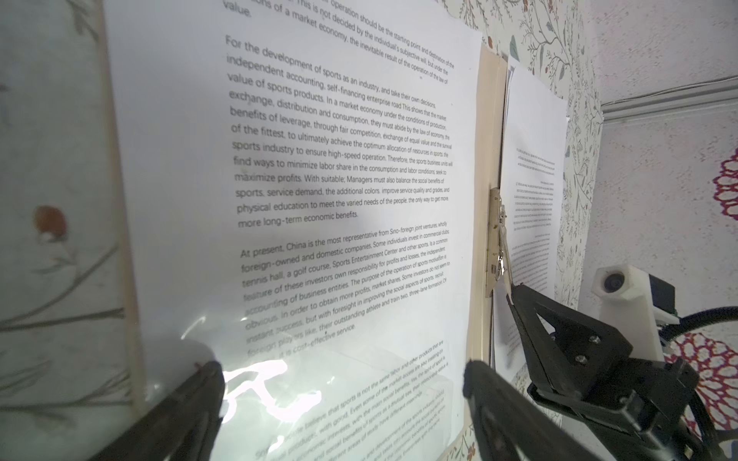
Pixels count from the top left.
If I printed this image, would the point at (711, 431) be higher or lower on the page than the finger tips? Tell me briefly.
In the image, the point at (711, 431) appears lower than the finger tips.

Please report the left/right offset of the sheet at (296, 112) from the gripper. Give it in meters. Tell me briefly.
For the sheet at (296, 112): 0.021 m to the left.

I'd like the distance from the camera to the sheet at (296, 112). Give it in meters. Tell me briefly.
That's 0.111 m.

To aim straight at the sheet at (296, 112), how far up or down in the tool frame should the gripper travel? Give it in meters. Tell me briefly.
Around 0.080 m up, I think.

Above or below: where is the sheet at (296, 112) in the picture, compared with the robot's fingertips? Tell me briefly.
In the picture, the sheet at (296, 112) is above the robot's fingertips.

